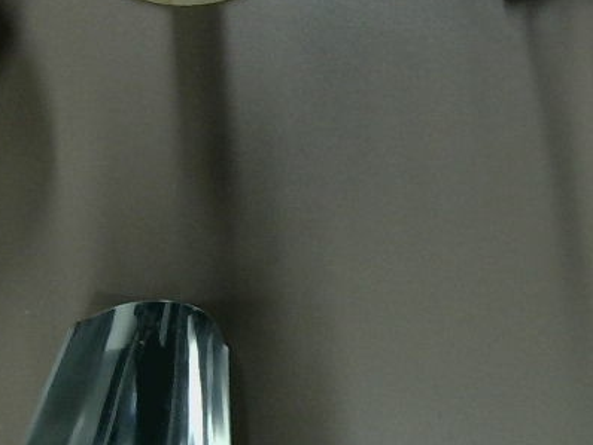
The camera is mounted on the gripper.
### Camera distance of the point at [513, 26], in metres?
Close to 0.303 m.

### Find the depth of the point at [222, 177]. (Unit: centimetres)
Somewhere near 31.9 cm.

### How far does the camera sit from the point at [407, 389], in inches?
12.0 in, roughly.

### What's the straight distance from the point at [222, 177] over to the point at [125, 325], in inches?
About 3.1 in apart.

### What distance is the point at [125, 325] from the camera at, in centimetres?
Maybe 30.7 cm.

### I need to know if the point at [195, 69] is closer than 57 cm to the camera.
yes

